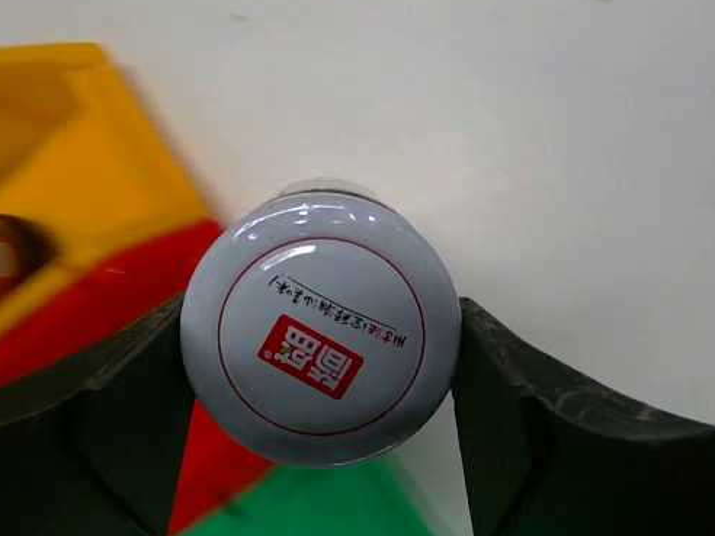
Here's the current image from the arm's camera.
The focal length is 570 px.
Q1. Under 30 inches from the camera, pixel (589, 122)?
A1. Yes

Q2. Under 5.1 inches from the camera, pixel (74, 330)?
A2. No

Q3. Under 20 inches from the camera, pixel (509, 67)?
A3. Yes

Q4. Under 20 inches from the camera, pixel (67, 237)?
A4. Yes

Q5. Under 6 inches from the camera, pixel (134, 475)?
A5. Yes

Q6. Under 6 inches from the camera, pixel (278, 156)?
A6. No

